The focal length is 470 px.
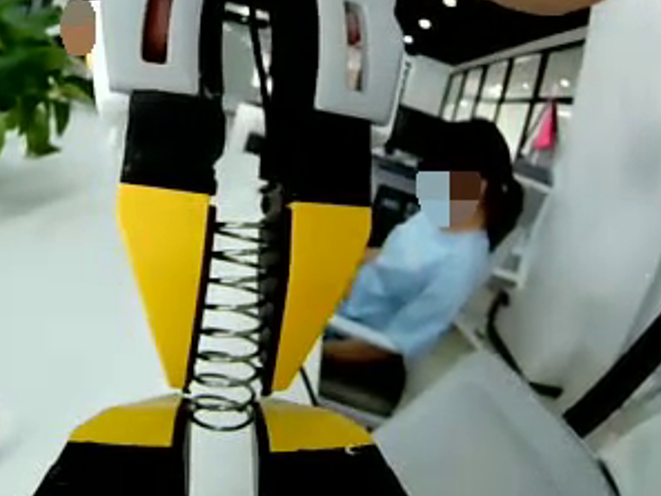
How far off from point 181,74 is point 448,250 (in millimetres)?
1010

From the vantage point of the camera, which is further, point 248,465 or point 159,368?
point 159,368

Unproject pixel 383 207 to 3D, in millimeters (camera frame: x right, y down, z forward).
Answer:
(327, -236, 2845)

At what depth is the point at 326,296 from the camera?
110 mm

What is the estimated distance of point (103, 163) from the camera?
939 mm

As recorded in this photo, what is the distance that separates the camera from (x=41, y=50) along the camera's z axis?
0.48 m

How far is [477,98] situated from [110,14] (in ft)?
20.44

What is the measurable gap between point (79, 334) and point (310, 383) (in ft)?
0.76

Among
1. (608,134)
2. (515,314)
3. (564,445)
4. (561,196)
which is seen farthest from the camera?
(515,314)

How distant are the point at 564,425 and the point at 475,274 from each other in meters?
0.85

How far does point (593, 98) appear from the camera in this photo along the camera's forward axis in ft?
7.82

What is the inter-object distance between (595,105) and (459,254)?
201.7 centimetres

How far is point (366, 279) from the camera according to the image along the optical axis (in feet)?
3.82

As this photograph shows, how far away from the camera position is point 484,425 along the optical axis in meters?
0.26

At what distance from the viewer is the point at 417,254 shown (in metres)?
1.10

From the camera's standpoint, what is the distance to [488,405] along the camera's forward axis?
264mm

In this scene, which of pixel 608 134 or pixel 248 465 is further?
pixel 608 134

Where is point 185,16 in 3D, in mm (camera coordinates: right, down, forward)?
(-31, -53, 95)

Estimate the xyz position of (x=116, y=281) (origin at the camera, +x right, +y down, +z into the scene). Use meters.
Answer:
(-0.242, 0.042, 0.499)

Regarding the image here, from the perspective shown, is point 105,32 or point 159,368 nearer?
point 105,32

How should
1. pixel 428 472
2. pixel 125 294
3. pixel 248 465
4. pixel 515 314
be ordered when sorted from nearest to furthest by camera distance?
pixel 428 472
pixel 248 465
pixel 125 294
pixel 515 314

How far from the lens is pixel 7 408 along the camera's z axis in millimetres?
260

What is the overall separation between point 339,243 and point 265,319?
2.4cm
